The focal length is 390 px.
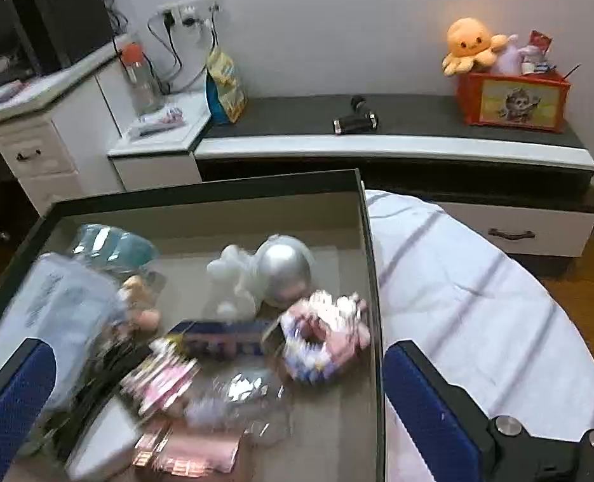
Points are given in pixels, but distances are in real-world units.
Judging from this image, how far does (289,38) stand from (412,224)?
1.044 metres

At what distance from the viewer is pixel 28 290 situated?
198 millimetres

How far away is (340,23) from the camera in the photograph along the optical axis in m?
1.079

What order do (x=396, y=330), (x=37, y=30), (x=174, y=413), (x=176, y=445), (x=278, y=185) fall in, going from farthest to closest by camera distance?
1. (x=37, y=30)
2. (x=278, y=185)
3. (x=396, y=330)
4. (x=174, y=413)
5. (x=176, y=445)

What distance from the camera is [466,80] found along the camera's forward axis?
97.1 centimetres

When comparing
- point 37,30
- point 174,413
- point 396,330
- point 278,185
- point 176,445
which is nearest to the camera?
point 176,445

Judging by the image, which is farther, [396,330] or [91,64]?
[91,64]

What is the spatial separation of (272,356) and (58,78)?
1081 mm

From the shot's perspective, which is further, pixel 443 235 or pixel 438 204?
pixel 438 204

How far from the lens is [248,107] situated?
125.9cm

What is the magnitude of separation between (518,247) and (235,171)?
87.6 centimetres

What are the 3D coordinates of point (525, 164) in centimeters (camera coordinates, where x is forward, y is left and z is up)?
(88.3, -60.7, 18.8)

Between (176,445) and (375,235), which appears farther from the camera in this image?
(375,235)

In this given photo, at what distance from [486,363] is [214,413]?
16.7 cm

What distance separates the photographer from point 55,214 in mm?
314

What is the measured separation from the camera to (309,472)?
0.186 metres

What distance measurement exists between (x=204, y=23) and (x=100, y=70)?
1.235ft

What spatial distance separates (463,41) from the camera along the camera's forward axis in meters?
0.902

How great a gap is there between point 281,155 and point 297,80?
381 mm

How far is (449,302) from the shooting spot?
10.07 inches

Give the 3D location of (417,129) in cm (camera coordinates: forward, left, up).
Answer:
(101.9, -34.1, 29.9)

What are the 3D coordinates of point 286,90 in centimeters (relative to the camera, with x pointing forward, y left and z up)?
(127.1, 2.1, 51.1)

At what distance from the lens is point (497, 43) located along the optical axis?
873 mm
